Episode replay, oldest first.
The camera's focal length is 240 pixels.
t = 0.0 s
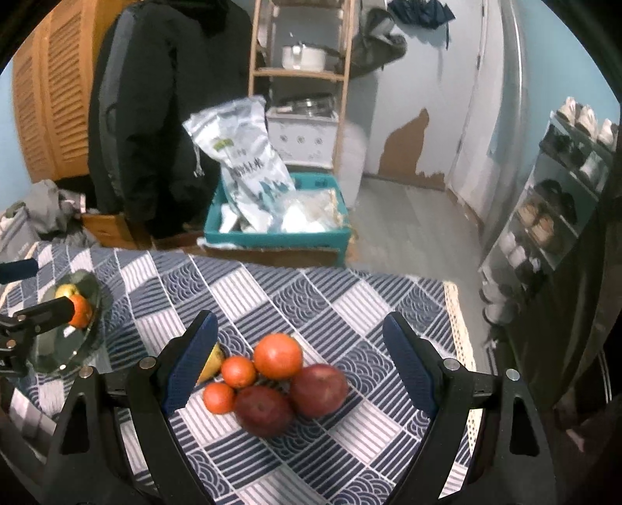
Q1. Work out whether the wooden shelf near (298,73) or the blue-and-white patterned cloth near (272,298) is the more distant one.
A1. The wooden shelf

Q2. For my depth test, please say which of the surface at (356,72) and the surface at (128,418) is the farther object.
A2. The surface at (356,72)

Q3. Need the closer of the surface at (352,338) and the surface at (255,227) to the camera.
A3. The surface at (352,338)

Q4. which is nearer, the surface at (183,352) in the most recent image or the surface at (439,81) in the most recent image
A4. The surface at (183,352) in the most recent image

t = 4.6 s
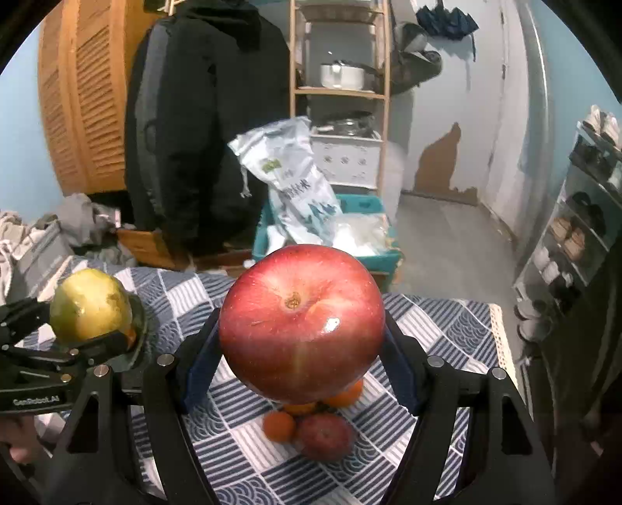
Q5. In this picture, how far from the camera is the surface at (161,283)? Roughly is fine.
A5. 17 in

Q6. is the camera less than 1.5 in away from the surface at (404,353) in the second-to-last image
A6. Nope

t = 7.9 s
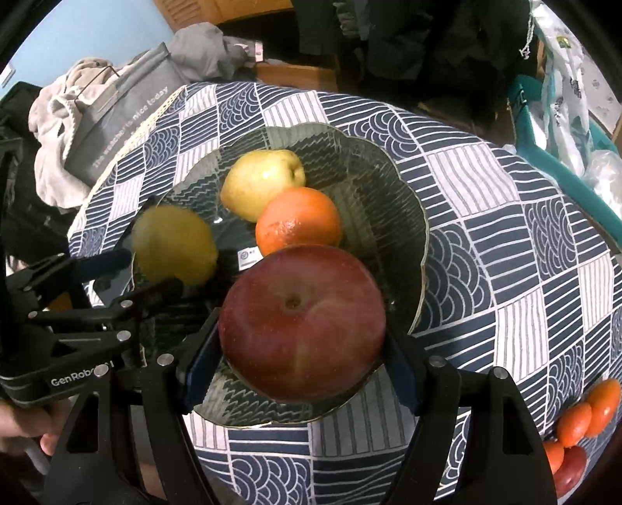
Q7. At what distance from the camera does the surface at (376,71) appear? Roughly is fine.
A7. 13 in

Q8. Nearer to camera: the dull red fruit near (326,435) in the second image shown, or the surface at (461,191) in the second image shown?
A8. The dull red fruit near (326,435) in the second image shown

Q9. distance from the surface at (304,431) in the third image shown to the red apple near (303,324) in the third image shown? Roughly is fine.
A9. 4 in

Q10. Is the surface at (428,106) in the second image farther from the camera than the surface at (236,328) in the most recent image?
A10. Yep

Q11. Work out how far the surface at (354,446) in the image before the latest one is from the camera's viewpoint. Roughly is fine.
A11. 9 in

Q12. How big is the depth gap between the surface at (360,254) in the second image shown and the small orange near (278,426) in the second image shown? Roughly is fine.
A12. 13 in

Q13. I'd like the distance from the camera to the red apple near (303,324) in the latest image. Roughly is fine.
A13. 3 in

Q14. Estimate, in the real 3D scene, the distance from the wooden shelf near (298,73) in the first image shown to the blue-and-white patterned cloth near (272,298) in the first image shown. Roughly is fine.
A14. 25 in

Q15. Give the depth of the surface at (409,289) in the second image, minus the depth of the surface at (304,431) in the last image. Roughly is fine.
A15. 31 in

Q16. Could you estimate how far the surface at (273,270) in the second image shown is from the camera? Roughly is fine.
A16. 4 in

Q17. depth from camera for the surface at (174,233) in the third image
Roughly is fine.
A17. 7 in

